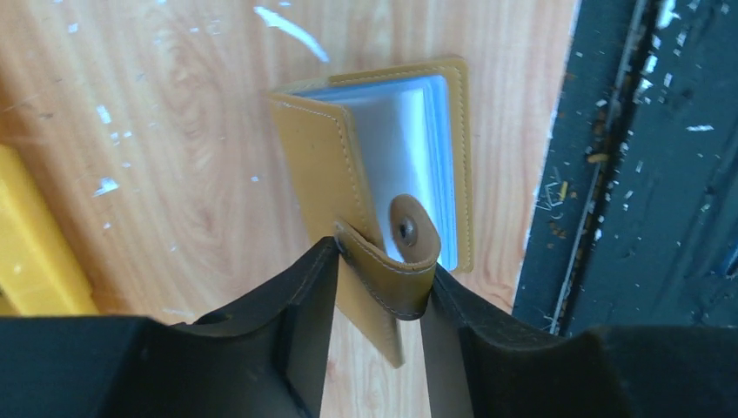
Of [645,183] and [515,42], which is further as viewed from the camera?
[645,183]

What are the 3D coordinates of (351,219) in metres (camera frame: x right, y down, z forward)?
(-0.009, 0.003, 0.138)

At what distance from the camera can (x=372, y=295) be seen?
0.439 ft

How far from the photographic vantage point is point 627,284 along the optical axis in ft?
0.642

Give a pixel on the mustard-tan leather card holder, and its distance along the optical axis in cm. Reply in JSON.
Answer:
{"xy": [312, 165], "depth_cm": 15.0}

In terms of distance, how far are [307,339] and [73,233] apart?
21.1 cm

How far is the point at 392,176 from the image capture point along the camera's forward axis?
146 millimetres

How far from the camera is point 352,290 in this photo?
6.11 inches

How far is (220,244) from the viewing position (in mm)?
214

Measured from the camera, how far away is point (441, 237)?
180mm

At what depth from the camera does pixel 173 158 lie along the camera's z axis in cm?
19.0

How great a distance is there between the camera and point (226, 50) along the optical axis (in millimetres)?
160

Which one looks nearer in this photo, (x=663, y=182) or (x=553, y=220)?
(x=663, y=182)

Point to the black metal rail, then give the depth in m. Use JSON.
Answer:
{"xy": [644, 174], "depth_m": 0.167}

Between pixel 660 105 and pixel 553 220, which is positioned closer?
pixel 660 105

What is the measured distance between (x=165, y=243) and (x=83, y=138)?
0.224 ft

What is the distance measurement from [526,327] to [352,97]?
0.336 ft

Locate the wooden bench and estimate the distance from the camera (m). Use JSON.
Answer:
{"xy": [174, 174], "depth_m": 0.194}

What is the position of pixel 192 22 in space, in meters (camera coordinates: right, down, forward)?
(-0.077, -0.080, 0.156)
